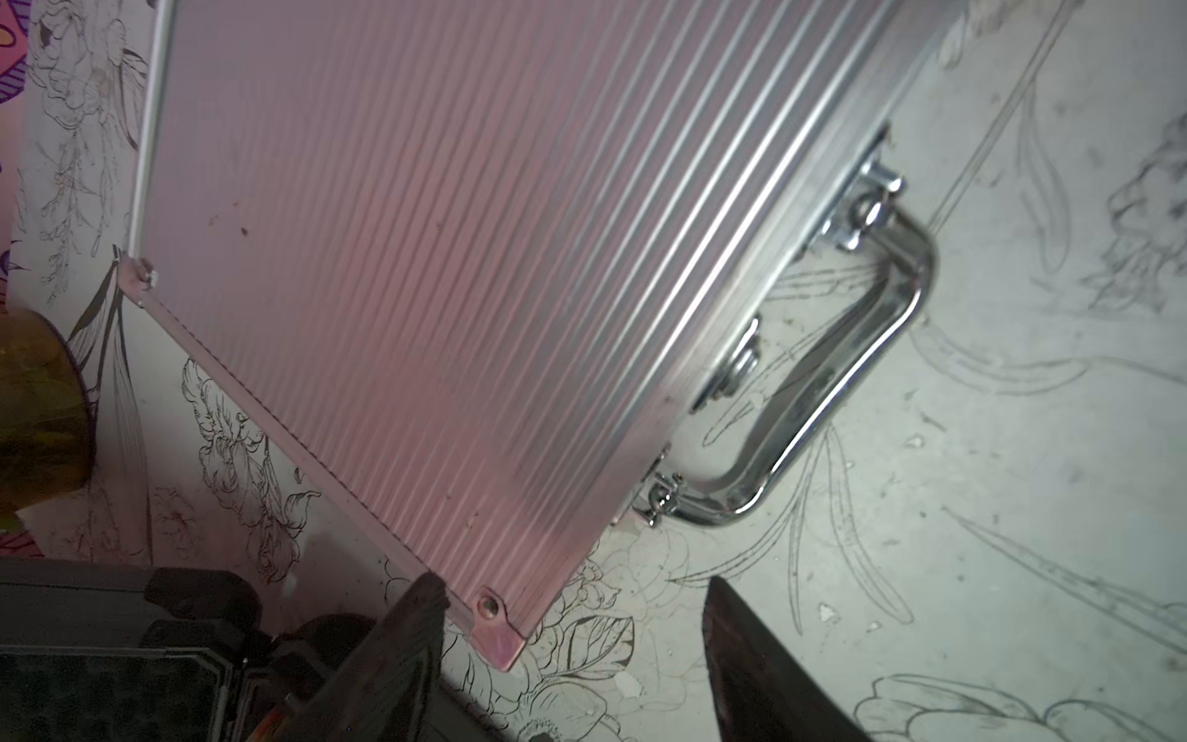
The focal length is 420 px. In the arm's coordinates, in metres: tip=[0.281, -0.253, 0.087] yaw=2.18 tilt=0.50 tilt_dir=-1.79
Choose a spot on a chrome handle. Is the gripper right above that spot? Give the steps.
Chrome handle: pixel (706, 503)
Where the gripper would land: (597, 556)
Offset right in the image ≈ 0.026 m
Offset up in the image ≈ -0.007 m, ignoring height (the point only appears above the landing spot because of the viewpoint)
Image right, in the arm's axes = (cos(yaw), sin(yaw)) = (cos(2.18), sin(2.18)) = (-0.572, 0.820)
Image up, in the arm's axes = (-sin(yaw), cos(yaw)) = (-0.820, -0.572)
Move = offset right × image right + offset up × image up = 0.026 × (-0.572, 0.820) + (-0.007) × (-0.820, -0.572) = (-0.009, 0.025) m
Target = tip + move = (0.281, -0.253) + (-0.009, 0.025) = (0.272, -0.228) m
Distance to move = √((-0.009)² + 0.025²) = 0.027 m
Lined up (within 0.02 m)? 0.027 ≥ 0.02, so no
